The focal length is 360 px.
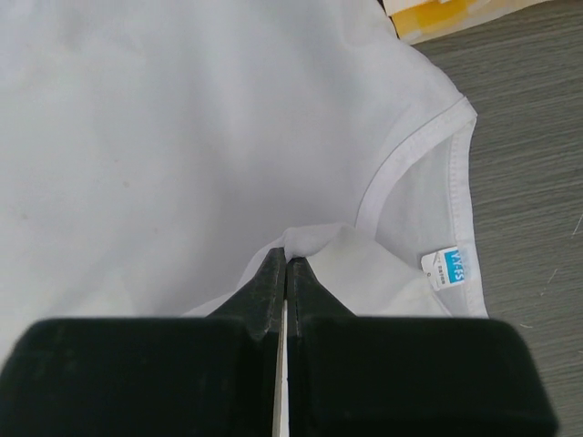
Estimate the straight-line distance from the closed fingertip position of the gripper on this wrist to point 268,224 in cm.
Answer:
8.0

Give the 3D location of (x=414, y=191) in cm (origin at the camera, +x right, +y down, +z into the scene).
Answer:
(7.7, -1.7, 22.6)

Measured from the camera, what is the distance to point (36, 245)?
22.7 cm

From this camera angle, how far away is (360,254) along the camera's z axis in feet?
0.727

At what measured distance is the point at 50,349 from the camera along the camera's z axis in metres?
0.032

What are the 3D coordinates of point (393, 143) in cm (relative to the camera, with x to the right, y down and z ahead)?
(6.3, -4.7, 22.3)

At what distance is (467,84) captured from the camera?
219 mm

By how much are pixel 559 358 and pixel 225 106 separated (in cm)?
27.7

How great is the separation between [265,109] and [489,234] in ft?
0.539

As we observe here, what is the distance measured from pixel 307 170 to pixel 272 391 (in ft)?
0.566

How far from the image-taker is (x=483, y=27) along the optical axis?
21.6 cm

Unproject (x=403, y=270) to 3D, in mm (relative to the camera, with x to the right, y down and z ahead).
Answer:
(71, 34, 229)

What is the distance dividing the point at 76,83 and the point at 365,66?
0.177 m

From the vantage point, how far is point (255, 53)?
0.708ft

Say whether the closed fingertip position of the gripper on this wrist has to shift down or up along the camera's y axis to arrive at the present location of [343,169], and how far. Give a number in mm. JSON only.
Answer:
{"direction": "up", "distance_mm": 48}

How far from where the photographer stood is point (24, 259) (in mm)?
228

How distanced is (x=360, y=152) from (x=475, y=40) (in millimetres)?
98

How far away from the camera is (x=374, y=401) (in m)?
0.030

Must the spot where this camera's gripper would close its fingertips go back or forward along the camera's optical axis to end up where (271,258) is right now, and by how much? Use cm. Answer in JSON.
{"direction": "back", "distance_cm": 1.9}

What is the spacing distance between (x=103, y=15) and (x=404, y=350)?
257 mm

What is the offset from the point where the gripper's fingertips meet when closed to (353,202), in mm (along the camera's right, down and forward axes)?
(41, -28, 77)

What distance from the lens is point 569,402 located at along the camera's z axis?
0.243m
